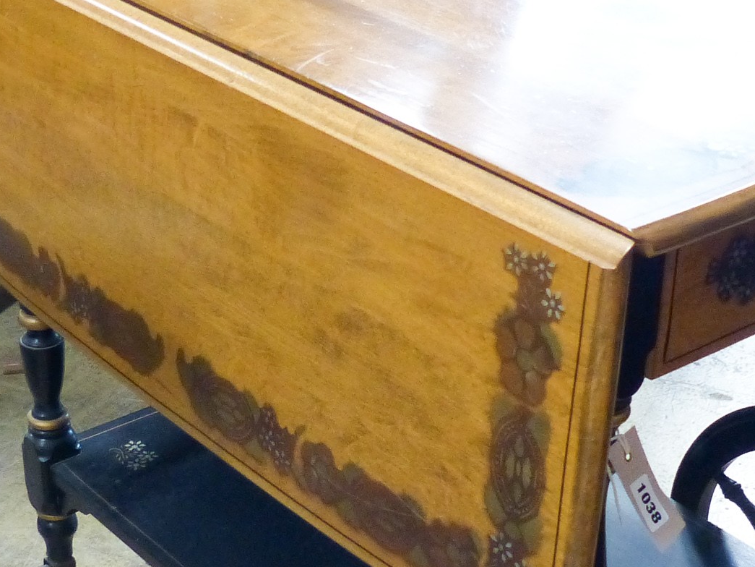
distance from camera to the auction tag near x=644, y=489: 6.3 feet.
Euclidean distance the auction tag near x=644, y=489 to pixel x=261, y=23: 1.6 feet.
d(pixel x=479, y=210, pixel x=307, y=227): 0.7 feet.
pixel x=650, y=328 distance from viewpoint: 5.6 feet.
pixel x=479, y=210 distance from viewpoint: 5.4 feet.
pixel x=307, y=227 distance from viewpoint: 5.9 feet.
